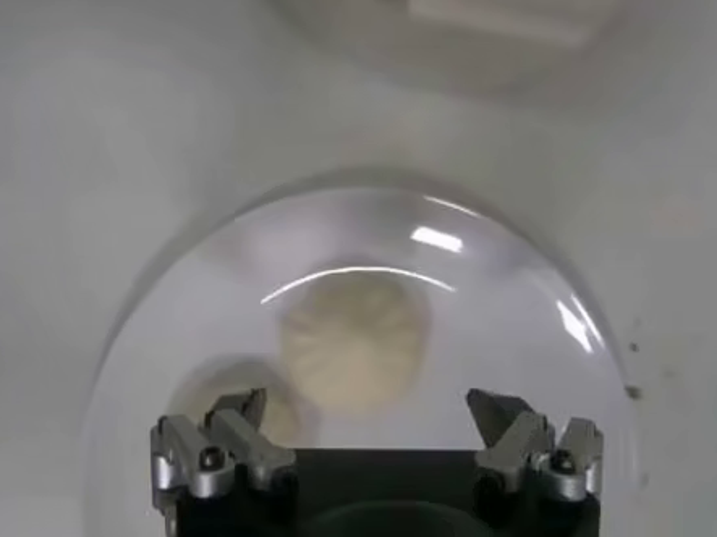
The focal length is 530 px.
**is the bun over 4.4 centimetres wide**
yes

